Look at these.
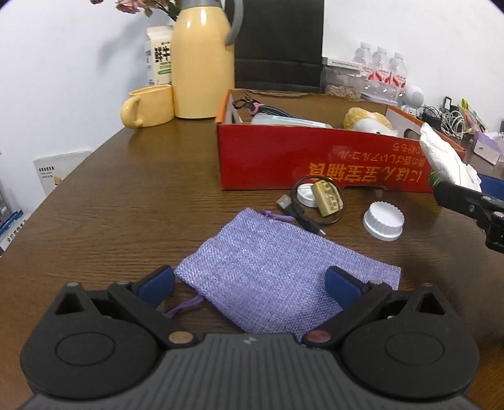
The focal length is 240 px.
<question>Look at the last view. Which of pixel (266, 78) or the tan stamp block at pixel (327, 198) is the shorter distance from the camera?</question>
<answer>The tan stamp block at pixel (327, 198).</answer>
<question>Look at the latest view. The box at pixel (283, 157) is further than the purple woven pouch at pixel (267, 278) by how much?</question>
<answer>About 6.5 cm.</answer>
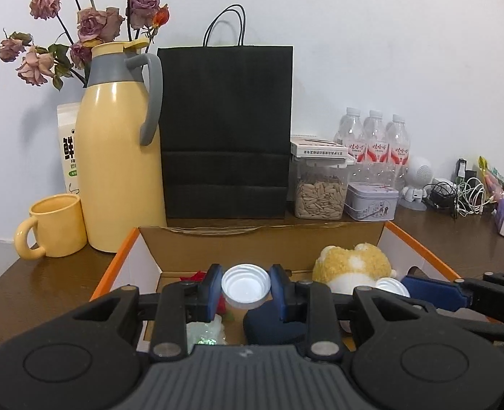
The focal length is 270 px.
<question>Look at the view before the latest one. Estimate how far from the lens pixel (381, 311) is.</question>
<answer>About 7.9 cm.</answer>
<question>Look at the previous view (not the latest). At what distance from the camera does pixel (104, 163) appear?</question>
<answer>About 30.6 cm.</answer>
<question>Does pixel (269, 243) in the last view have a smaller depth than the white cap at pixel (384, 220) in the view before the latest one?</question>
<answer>No.</answer>
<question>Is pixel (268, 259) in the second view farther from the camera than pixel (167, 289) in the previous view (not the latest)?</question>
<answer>Yes.</answer>
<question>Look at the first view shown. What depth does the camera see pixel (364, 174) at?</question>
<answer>About 23.1 cm.</answer>
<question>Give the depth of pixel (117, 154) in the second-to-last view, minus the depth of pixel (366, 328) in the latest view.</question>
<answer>25.8 cm.</answer>
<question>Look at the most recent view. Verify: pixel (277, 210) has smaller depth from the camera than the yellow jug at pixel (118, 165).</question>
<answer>No.</answer>
